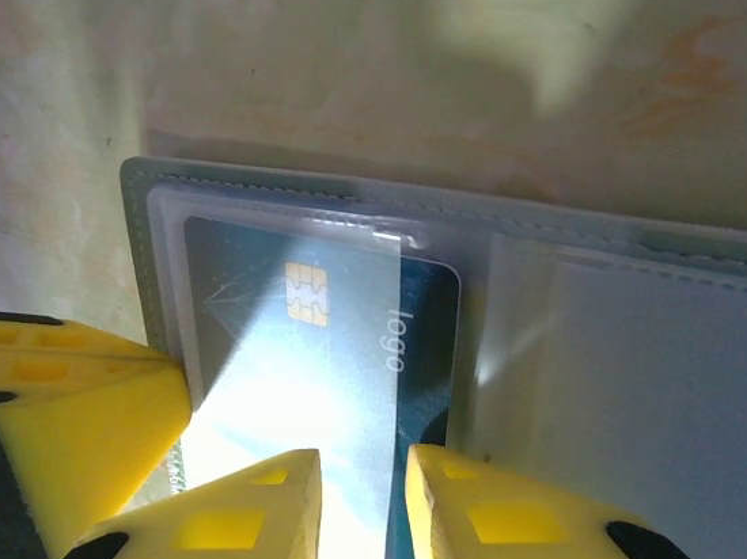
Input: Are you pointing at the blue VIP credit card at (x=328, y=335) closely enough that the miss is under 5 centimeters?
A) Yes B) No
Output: A) Yes
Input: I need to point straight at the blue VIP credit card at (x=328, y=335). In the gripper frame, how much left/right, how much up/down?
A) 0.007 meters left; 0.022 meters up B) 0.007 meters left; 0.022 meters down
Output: A) 0.007 meters left; 0.022 meters up
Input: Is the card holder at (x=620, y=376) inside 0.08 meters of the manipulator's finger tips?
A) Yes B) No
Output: A) Yes
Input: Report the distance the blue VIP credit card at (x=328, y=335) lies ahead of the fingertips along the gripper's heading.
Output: 0.010 meters
